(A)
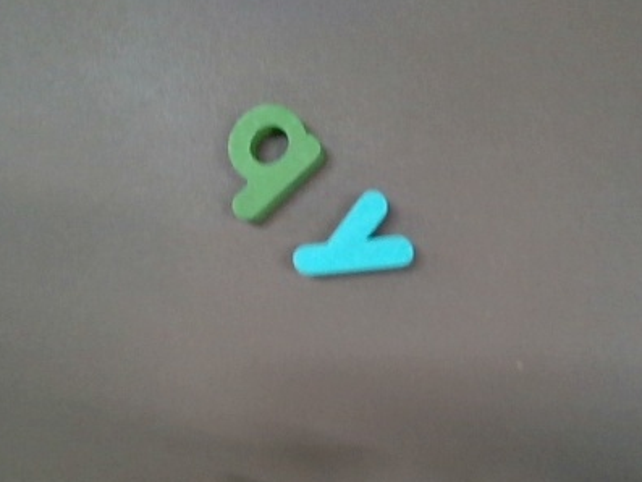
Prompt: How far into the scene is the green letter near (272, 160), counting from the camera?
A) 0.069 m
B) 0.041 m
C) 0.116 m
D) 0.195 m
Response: D)

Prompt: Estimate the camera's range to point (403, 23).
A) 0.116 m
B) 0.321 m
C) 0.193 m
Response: C)

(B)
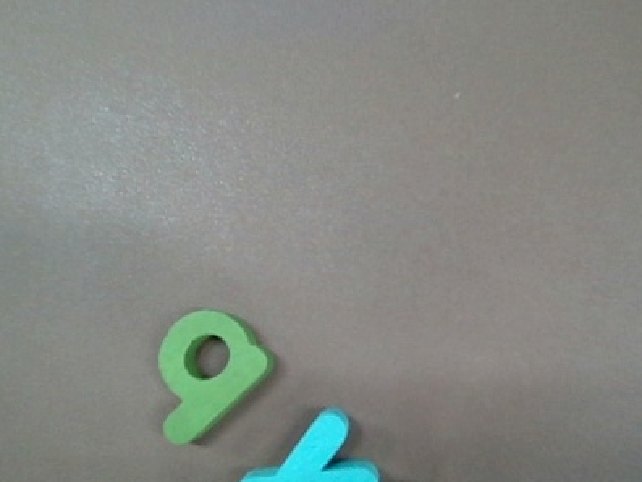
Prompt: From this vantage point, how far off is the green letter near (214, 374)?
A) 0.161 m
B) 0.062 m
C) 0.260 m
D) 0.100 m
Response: A)

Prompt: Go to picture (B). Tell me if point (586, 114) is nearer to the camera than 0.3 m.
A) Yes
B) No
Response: A)

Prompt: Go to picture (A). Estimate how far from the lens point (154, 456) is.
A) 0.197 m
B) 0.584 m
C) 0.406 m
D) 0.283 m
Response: A)

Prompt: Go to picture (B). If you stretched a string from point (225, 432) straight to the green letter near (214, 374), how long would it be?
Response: 0.015 m

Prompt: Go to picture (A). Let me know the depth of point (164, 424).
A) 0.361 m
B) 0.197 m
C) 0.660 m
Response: B)

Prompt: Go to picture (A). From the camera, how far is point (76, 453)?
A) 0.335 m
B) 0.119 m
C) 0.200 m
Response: C)

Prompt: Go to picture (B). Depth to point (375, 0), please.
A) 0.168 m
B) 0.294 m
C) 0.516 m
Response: A)

